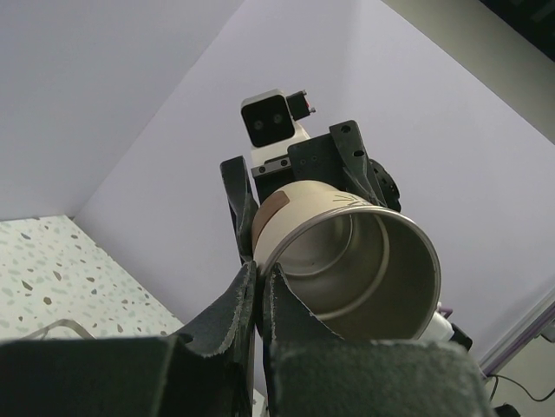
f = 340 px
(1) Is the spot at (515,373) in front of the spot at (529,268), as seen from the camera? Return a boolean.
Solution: false
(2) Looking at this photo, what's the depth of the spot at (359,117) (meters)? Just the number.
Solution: 0.816
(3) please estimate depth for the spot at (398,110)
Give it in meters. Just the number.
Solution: 0.802
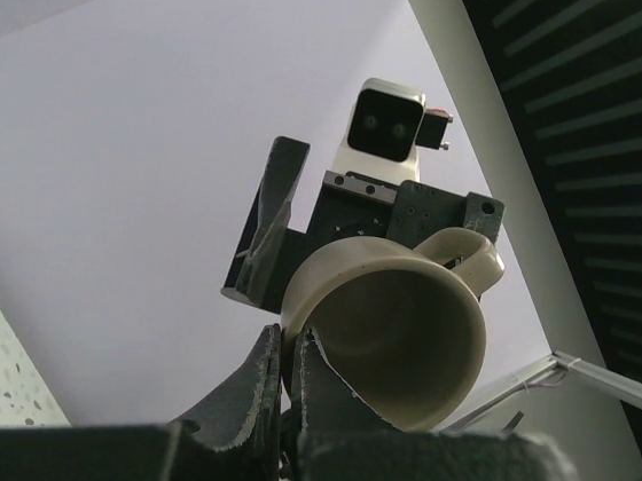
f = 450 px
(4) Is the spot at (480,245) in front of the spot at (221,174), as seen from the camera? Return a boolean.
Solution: true
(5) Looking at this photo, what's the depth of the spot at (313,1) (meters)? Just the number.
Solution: 0.859
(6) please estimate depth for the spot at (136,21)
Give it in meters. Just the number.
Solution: 0.813
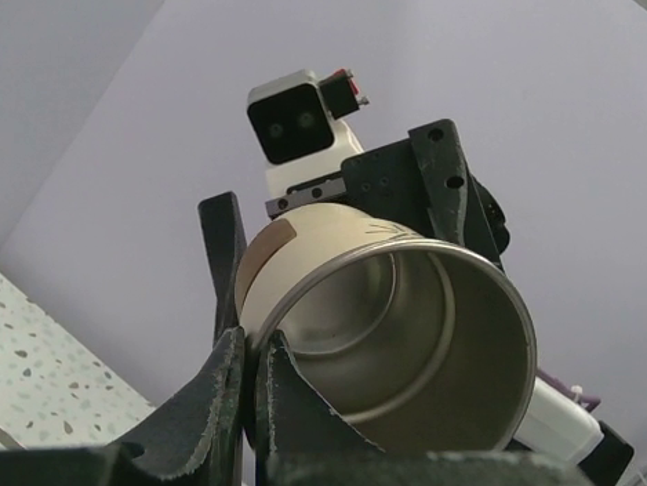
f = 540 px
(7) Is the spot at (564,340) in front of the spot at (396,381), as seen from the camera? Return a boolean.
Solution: false
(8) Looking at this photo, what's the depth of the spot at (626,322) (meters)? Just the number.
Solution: 0.804
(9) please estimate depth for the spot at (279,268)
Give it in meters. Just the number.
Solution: 0.141
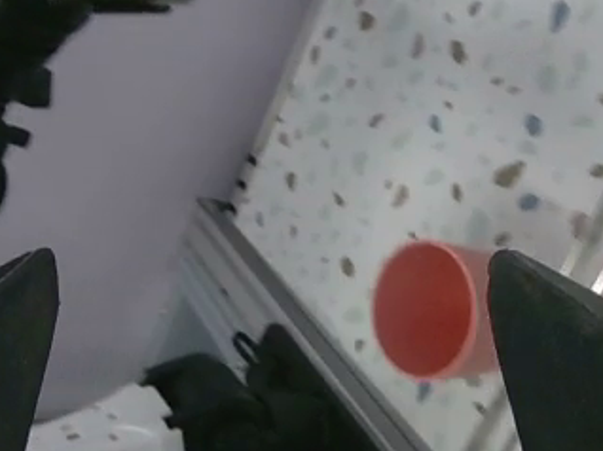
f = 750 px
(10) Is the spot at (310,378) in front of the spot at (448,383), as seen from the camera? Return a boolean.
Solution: false
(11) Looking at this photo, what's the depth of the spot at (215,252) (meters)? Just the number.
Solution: 0.782
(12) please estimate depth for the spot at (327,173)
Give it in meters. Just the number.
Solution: 0.660
